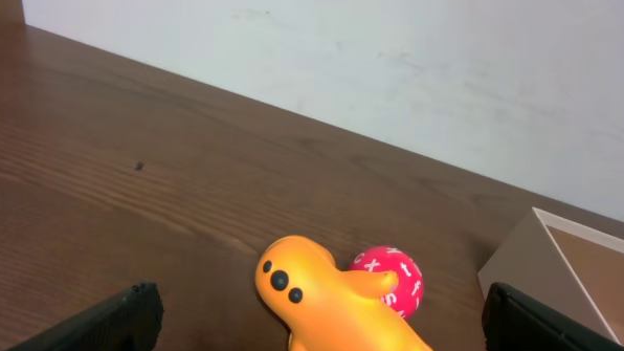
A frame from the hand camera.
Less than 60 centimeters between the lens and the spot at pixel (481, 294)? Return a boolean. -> True
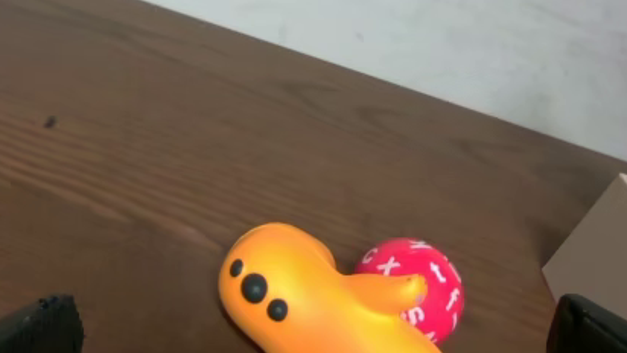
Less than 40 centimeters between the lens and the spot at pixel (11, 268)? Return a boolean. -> True
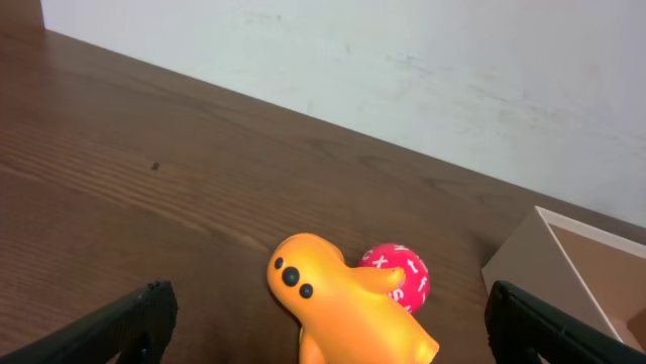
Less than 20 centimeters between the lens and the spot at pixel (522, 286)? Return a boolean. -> False
